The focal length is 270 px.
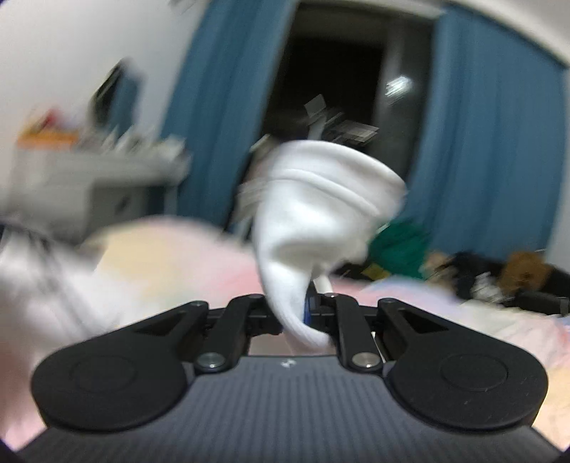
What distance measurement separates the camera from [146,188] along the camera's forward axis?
2000 mm

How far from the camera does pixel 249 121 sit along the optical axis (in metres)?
1.840

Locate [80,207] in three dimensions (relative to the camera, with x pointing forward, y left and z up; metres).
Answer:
(1.045, 1.075, 0.080)

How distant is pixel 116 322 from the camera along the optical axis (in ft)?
0.864

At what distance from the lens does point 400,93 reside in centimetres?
173.7

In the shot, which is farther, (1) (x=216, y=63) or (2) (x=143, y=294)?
(1) (x=216, y=63)

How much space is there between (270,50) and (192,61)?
70.9cm

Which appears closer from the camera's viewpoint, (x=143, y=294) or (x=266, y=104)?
(x=143, y=294)

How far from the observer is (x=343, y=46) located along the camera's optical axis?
1.852m

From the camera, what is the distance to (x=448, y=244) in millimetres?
1611

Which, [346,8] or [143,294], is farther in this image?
[346,8]

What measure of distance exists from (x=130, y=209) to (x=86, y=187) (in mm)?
914

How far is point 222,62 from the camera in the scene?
1817 mm

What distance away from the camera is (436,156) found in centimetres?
151.5

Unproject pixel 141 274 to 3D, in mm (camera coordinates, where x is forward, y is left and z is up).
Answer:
(414, 266, -90)

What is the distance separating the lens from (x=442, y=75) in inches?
55.45

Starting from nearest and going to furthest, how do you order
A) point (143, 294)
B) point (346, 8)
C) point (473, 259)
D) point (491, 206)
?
1. point (143, 294)
2. point (473, 259)
3. point (491, 206)
4. point (346, 8)

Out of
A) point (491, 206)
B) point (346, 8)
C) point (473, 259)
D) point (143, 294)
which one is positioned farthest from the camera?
point (346, 8)

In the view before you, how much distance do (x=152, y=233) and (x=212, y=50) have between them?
6.470 ft

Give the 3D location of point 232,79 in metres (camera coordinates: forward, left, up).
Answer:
(1.817, 0.449, 1.124)

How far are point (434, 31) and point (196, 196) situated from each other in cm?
243.1

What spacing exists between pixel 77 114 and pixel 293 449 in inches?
63.60

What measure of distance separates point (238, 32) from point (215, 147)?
3.367 ft
